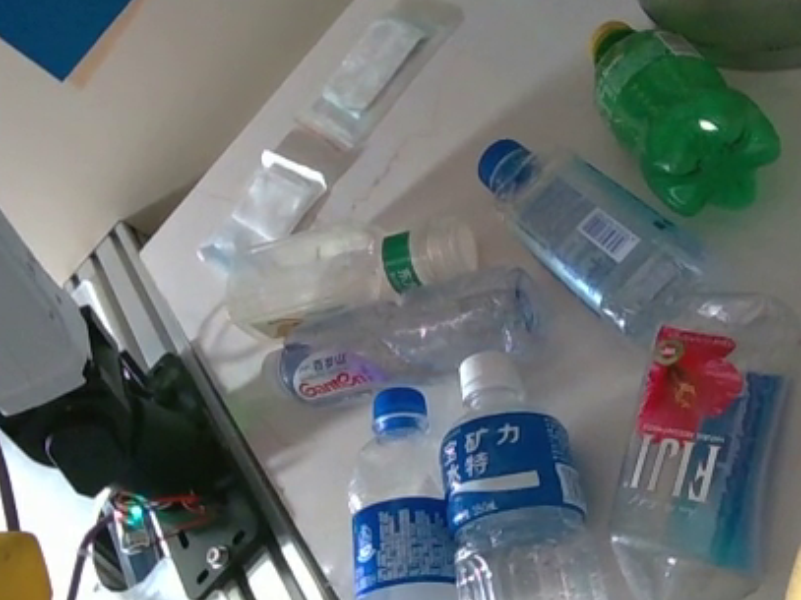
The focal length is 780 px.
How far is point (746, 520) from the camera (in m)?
0.299
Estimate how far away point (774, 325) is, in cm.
31.6
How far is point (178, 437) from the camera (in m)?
0.509
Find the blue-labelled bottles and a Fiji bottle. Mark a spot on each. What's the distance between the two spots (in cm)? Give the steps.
Blue-labelled bottles: at (512, 543), depth ~ 32.8 cm
Fiji bottle: at (703, 482), depth ~ 29.9 cm
Difference in the image plane ~ 7.8 cm
Depth difference = 32.8 - 29.9 = 2.9 cm
Straight-line distance = sqrt(difference in the image plane**2 + depth difference**2) = sqrt(7.8**2 + 2.9**2) = 8.3 cm
